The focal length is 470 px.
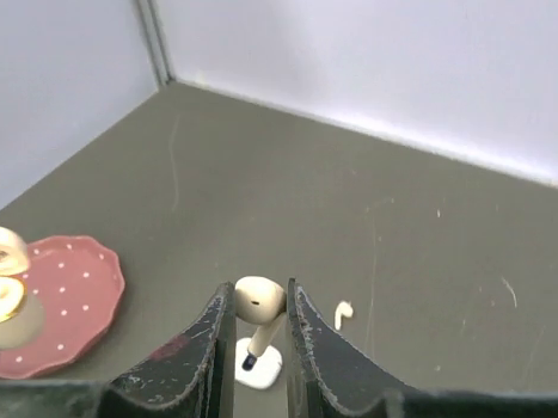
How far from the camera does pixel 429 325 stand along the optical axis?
49.6cm

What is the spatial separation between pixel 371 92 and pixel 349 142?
8.3 cm

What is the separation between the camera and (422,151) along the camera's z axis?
0.707 meters

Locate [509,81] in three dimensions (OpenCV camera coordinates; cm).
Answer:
(29.8, -16.4, 61.1)

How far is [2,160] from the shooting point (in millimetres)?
716

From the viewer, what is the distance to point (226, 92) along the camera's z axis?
872 mm

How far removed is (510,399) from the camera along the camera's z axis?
0.108ft

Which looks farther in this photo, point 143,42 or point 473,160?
point 143,42

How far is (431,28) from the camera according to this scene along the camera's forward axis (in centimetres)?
62.2

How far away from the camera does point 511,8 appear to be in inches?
21.97

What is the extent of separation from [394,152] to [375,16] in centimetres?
19.3

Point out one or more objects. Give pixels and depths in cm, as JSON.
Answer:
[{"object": "pale earbud", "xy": [257, 299], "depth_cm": 14.6}]

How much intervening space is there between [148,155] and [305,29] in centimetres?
31.2

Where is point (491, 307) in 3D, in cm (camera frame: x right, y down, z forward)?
(23.2, 10.8, 50.6)

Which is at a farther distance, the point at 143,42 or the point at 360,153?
the point at 143,42

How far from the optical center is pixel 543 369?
0.451 metres

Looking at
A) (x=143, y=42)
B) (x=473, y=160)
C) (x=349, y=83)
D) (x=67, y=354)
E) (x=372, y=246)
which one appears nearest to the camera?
(x=67, y=354)

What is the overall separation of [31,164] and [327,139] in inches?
18.98
